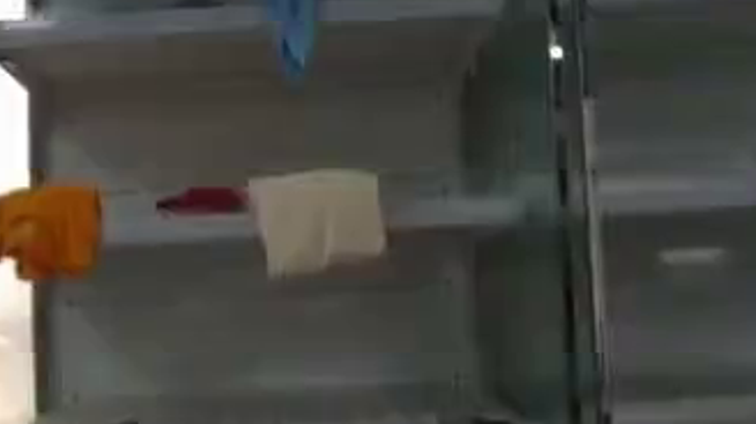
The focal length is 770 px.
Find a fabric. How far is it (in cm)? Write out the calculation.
Position in the image: (316, 208)
Edge pixels: (259, 229), (382, 212)
Size in the image = sqrt((382 - 259)**2 + (229 - 212)**2) = 124 px
Actual size ~ 19.5 cm
Distance = focal length * actual size / size in the image = 770 * 19.5 / 124 = 121.1 cm
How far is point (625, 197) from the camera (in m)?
1.143
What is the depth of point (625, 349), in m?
1.526
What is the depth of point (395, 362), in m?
1.561
